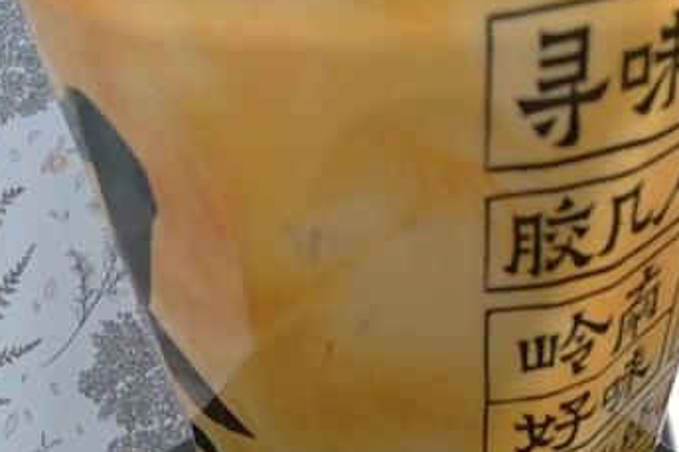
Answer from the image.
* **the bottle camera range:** 45 millimetres.
